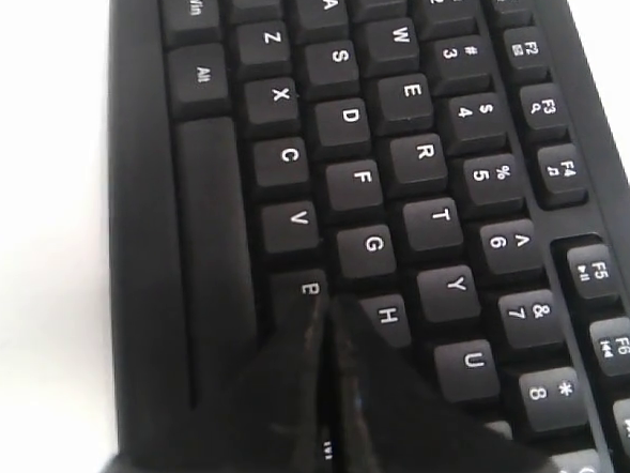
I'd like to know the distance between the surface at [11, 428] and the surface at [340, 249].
about 100 millimetres
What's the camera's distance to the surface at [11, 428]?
about 145 millimetres
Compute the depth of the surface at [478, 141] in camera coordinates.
about 148 millimetres
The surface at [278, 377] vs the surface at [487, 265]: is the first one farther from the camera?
no
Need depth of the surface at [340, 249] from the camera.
about 140 millimetres
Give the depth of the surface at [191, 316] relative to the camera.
about 138 millimetres
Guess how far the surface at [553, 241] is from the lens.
about 143 millimetres
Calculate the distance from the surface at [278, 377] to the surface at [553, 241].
about 96 millimetres
